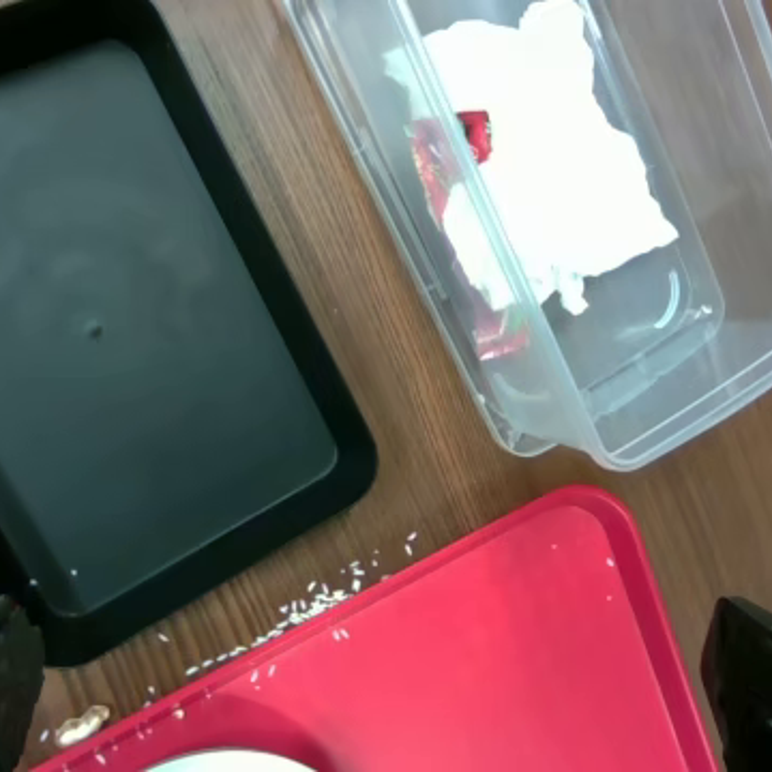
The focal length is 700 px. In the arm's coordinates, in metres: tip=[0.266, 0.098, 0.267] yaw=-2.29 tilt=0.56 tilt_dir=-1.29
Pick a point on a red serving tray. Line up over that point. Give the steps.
Red serving tray: at (502, 667)
Spot straight below the gripper: (195, 453)
Gap right in the image ≈ 0.182 m
Gap up in the image ≈ -0.132 m
Image right, in the arm's axes = (cos(yaw), sin(yaw)) = (cos(-2.29), sin(-2.29)) = (-0.659, -0.752)
Image up, in the arm's axes = (-sin(yaw), cos(yaw)) = (0.752, -0.659)
Move = gap right * image right + gap up * image up = 0.182 * (-0.659, -0.752) + (-0.132) * (0.752, -0.659) = (-0.219, -0.050) m
Target = tip + move = (0.266, 0.098) + (-0.219, -0.050) = (0.047, 0.048) m
Length of the move = sqrt((-0.219)^2 + (-0.050)^2) = 0.225 m
Lined up before moving (within 0.02 m)? 0.225 >= 0.02, so no
